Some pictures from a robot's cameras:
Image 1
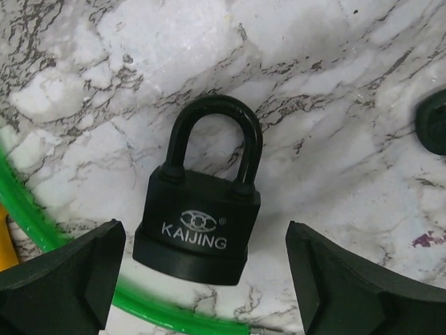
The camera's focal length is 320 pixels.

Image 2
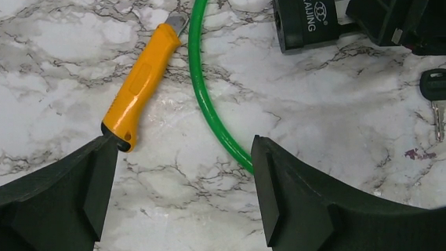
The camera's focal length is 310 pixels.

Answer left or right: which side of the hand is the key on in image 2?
right
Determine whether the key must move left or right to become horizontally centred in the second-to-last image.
left
